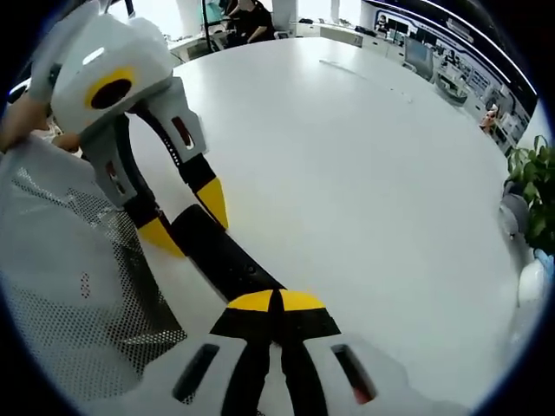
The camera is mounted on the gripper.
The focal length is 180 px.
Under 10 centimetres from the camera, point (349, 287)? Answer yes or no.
No
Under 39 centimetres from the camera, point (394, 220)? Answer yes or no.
Yes
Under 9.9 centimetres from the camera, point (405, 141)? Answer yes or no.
No
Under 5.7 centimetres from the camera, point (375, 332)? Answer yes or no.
No
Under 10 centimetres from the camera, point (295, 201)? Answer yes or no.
No
